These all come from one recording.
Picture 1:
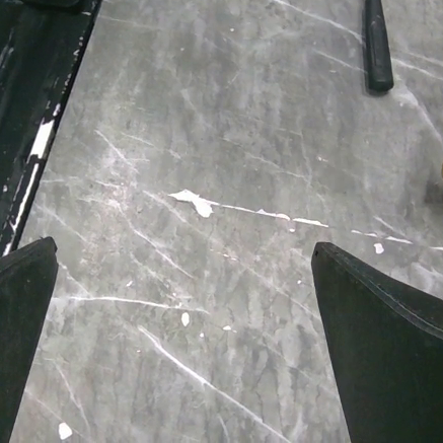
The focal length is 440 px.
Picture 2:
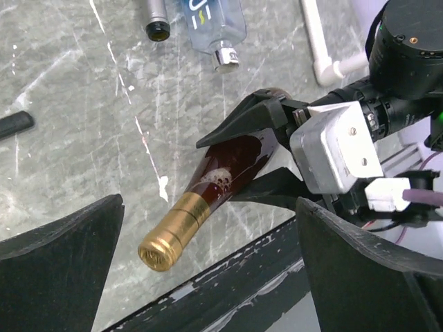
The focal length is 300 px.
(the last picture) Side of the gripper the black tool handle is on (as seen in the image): left
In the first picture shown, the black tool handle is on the right.
